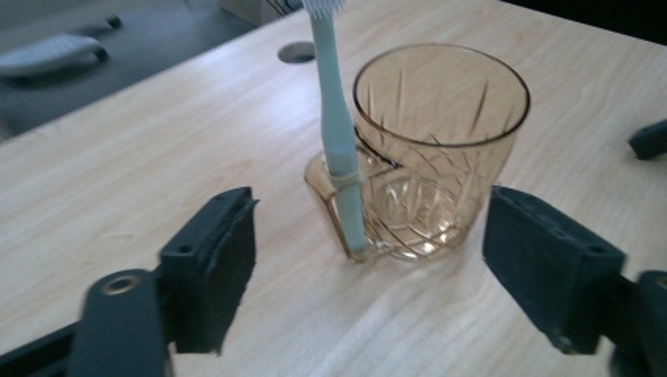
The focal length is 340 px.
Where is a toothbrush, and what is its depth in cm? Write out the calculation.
Position in the image: (339, 142)
Opposite edges: (321, 127), (353, 124)
Apparent size = √((353 − 321)² + (127 − 124)²) = 32 px
Real size ≈ 1.3 cm
Depth = focal length × real size ÷ apparent size = 340 × 1.3 ÷ 32 = 13.8 cm
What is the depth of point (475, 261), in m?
0.206
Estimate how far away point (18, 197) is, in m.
0.268
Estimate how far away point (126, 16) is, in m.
1.960
